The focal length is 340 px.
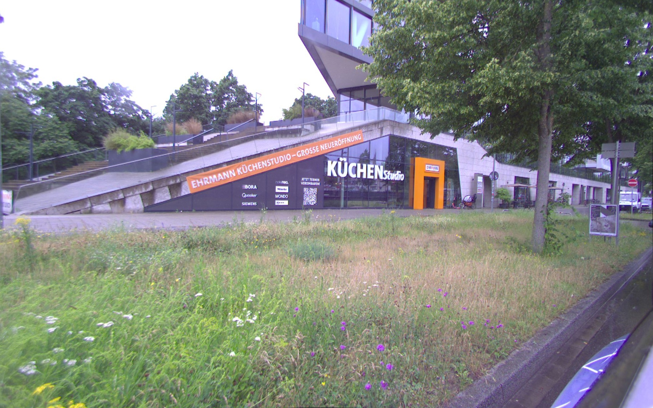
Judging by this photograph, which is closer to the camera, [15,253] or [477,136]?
[15,253]

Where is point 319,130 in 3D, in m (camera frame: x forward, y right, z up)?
(21.22, -0.18, 4.21)

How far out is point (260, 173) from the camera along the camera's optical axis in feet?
60.5

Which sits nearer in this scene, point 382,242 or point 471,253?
point 471,253

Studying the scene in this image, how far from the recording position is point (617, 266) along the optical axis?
669cm

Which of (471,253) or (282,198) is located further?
(282,198)

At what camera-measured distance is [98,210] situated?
14.0 meters

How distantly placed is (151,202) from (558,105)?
1520cm

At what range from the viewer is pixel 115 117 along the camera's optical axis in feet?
132

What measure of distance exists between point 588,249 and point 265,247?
24.6ft

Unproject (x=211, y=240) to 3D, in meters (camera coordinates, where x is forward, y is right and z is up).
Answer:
(6.63, -2.18, -0.77)

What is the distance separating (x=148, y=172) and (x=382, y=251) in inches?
584

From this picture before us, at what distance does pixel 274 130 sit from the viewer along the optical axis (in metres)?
23.5

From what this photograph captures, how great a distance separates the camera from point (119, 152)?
18638mm

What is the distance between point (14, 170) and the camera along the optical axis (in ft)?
103

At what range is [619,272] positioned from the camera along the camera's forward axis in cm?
632

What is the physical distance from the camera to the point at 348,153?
22.3 m

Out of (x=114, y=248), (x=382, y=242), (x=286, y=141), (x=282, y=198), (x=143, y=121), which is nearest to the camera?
(x=114, y=248)

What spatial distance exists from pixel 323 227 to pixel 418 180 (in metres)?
19.5

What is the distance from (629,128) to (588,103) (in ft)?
25.6

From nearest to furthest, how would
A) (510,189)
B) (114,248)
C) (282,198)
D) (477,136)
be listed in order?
(114,248), (477,136), (282,198), (510,189)

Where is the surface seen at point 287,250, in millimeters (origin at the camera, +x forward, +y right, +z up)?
(6079, -620, -869)

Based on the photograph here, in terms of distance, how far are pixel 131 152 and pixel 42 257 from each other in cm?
1477
